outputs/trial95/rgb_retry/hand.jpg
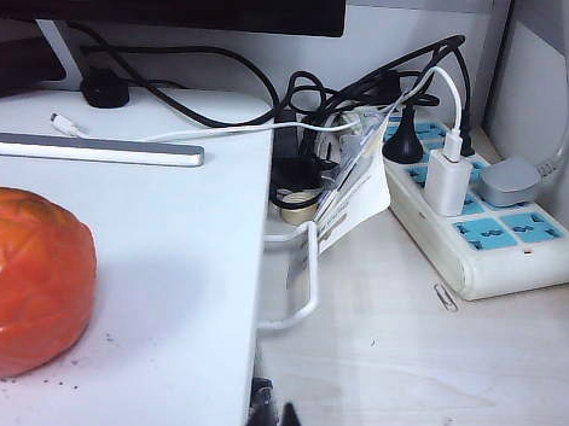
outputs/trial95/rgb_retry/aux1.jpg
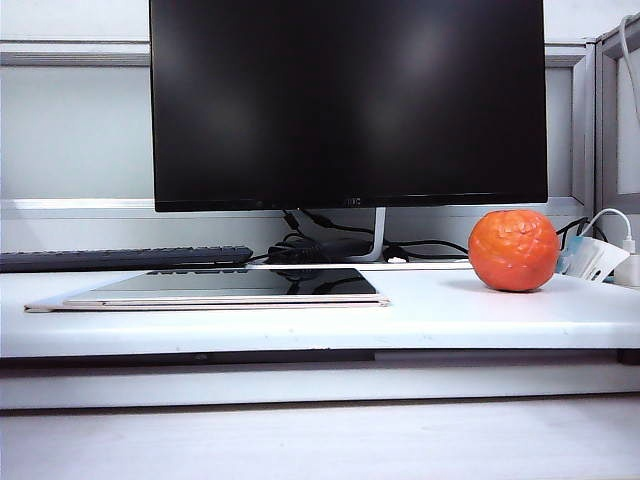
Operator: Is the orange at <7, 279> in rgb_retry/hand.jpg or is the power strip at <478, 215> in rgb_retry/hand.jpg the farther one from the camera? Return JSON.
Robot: {"value": "power strip"}
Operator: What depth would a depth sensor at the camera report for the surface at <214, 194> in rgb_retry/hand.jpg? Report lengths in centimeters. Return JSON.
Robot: {"value_cm": 37.3}
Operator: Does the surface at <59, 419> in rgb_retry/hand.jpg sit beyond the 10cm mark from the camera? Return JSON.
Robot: {"value": true}
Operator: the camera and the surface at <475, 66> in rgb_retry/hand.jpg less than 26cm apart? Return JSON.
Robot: {"value": false}
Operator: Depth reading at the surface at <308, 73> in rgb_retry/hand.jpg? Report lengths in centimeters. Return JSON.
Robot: {"value_cm": 58.7}
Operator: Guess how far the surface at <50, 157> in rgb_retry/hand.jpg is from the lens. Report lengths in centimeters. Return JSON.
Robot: {"value_cm": 41.0}
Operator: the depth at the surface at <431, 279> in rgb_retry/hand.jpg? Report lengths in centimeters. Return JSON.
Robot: {"value_cm": 39.4}
